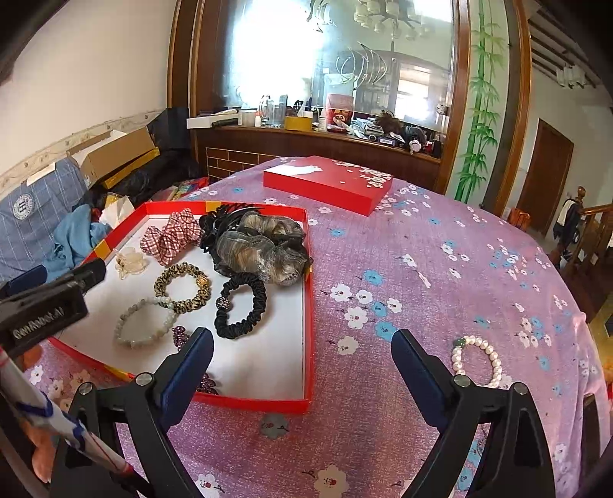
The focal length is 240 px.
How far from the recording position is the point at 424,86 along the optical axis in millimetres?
615

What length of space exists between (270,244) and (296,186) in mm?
274

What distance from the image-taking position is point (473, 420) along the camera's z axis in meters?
0.04

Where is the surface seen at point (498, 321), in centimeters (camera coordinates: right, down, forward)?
(25.0, 7.2, 21.6)

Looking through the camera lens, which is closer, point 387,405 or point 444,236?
point 387,405

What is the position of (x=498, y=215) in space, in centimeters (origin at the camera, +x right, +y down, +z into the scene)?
(72.4, -18.1, 63.3)

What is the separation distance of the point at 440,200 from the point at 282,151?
611mm

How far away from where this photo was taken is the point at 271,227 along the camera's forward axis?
0.787 feet

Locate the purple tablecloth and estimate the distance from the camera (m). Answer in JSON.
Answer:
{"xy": [440, 276], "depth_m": 0.280}

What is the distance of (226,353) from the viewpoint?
171 millimetres

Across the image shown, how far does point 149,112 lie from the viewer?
3.568ft

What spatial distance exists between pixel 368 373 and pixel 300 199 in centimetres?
34.6

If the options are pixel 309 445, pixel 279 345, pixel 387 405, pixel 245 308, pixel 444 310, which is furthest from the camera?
pixel 444 310

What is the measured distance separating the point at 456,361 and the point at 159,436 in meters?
0.23

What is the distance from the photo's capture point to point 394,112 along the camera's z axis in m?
0.73

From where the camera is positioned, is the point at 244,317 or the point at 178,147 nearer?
the point at 244,317

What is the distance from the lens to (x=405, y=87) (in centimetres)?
65.3

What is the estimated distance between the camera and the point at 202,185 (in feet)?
3.05

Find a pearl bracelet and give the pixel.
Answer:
(479, 361)
